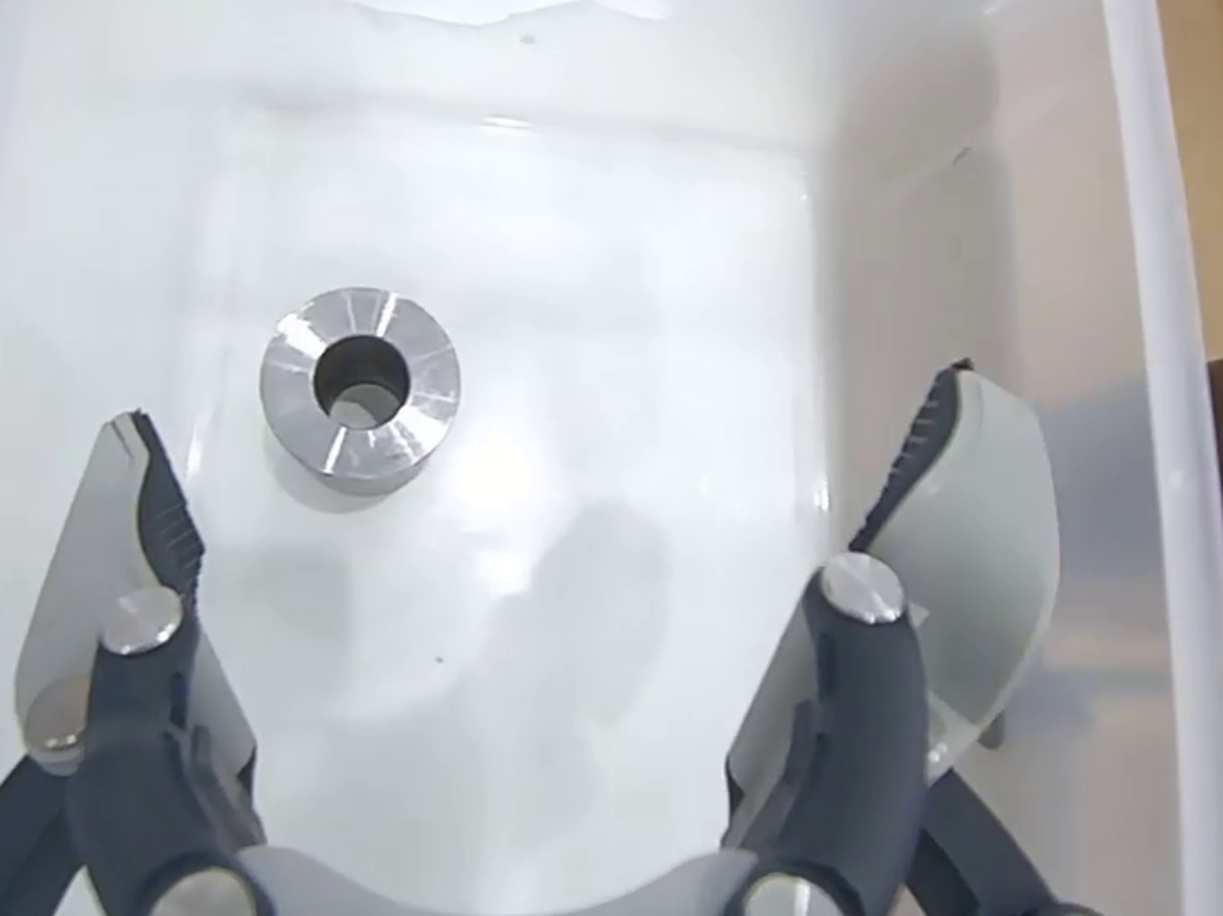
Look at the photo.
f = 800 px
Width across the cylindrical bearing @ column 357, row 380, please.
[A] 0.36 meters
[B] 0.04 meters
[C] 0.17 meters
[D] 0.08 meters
B
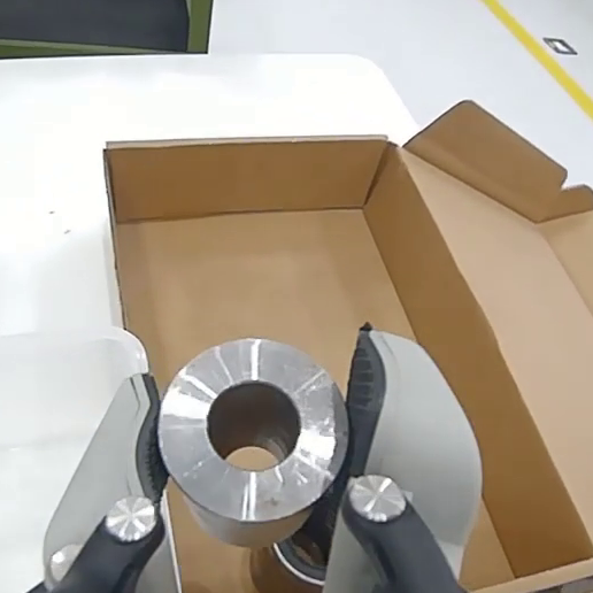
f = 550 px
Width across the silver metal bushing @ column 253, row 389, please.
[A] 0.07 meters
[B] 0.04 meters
B
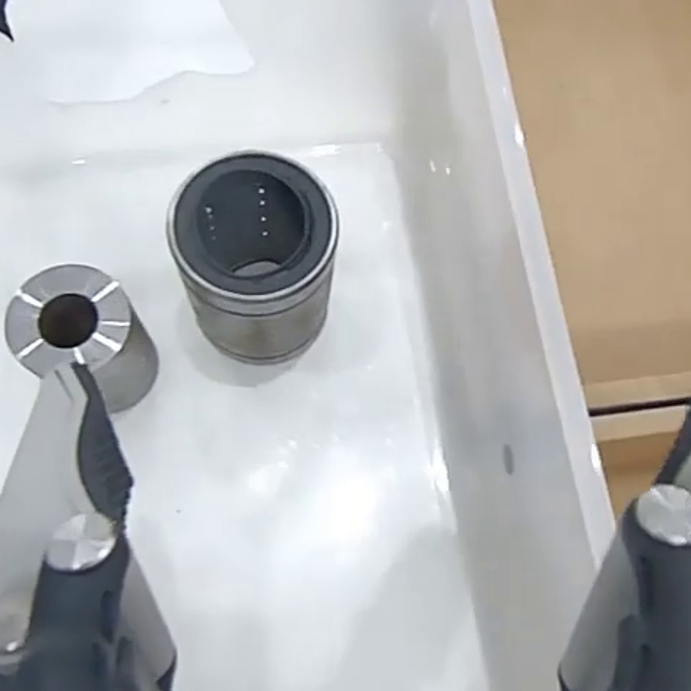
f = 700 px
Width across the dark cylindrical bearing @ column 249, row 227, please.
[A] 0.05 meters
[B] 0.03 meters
A
